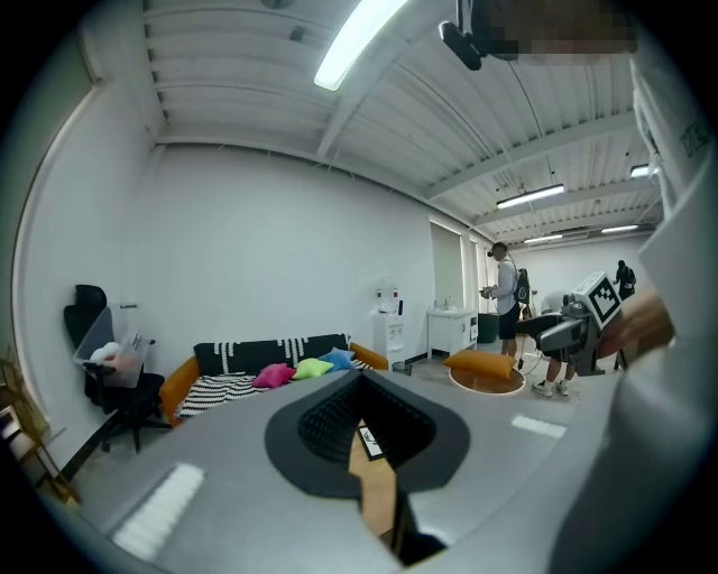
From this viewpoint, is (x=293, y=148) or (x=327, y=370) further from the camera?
(x=293, y=148)

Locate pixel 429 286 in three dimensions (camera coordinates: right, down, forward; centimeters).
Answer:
(116.8, -0.5, 276.9)

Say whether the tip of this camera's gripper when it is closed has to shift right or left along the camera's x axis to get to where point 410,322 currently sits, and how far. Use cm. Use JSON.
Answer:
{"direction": "right", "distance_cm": 73.8}

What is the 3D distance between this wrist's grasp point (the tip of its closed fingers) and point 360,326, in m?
1.966

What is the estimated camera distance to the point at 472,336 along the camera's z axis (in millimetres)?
2649

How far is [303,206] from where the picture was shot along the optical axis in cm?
173.7

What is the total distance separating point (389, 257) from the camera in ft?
7.650

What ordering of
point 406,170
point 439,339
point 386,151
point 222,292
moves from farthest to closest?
point 439,339 → point 406,170 → point 386,151 → point 222,292

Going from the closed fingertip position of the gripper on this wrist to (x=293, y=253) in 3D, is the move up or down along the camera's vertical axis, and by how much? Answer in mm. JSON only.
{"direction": "up", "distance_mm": 394}

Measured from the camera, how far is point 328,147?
4.993 feet

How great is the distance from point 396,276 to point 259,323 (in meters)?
1.805

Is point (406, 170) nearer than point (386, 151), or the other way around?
point (386, 151)

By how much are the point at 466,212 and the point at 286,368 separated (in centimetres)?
428.9

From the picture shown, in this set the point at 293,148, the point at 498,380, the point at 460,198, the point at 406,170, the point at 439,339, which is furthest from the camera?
the point at 460,198

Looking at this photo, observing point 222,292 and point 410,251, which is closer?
point 222,292

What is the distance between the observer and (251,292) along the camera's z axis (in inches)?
56.73

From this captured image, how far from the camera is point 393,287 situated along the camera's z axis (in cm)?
201.3

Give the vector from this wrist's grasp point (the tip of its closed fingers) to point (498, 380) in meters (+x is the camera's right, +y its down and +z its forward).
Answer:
(0.973, 0.616, 0.804)

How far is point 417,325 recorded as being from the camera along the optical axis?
255.9 centimetres

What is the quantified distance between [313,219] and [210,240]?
108.1 centimetres

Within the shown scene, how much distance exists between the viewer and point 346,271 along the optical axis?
1.967m

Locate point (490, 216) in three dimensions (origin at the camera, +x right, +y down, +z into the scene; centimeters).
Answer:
(300.0, -161.4, 317.8)

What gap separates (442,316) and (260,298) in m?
2.465

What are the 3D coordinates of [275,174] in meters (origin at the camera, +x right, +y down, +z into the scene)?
(-0.951, -1.261, 1.573)

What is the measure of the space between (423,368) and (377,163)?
9.821 feet

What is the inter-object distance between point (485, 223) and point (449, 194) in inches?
57.56

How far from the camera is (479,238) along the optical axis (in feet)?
13.558
